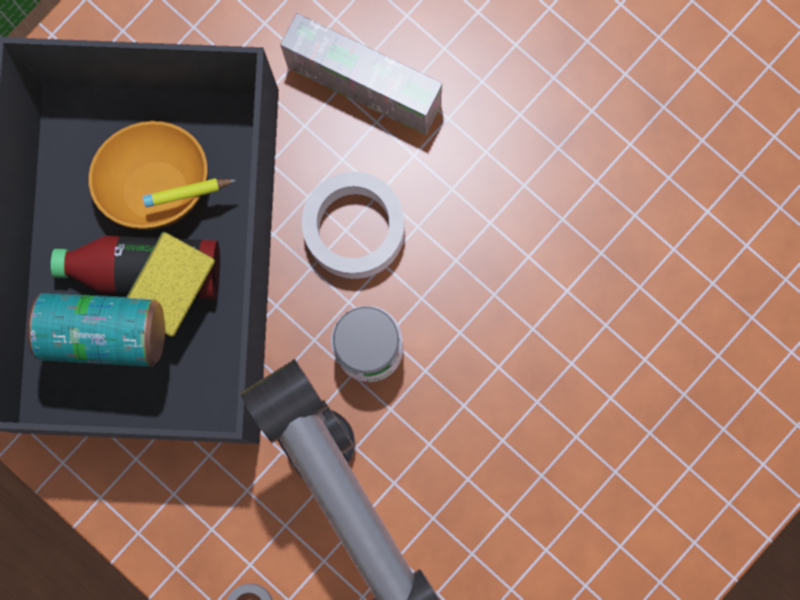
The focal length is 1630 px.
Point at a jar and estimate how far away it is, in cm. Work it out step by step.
Position in the image: (367, 343)
Endpoints: (367, 306), (367, 381)
Apparent size = 381 - 306 = 75 px
Real size ≈ 7.6 cm
Depth = focal length · real size / apparent size = 1630 · 7.6 / 75 = 165.2 cm
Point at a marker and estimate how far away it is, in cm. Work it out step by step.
Position in the image: (185, 192)
Endpoints: (144, 201), (235, 180)
Apparent size = √((235 - 144)² + (201 - 180)²) = 93 px
Real size ≈ 9.5 cm
Depth = focal length · real size / apparent size = 1630 · 9.5 / 93 = 166.5 cm
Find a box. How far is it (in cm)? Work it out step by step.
Position in the image: (361, 73)
Endpoints: (284, 36), (437, 110)
Apparent size = √((437 - 284)² + (110 - 36)²) = 170 px
Real size ≈ 17.4 cm
Depth = focal length · real size / apparent size = 1630 · 17.4 / 170 = 166.8 cm
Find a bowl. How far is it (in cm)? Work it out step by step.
Position in the image: (146, 172)
Endpoints: (89, 176), (206, 176)
Apparent size = 206 - 89 = 117 px
Real size ≈ 12.2 cm
Depth = focal length · real size / apparent size = 1630 · 12.2 / 117 = 170.0 cm
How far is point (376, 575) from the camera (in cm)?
147.8
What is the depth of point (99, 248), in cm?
167.5
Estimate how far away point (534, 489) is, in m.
1.700
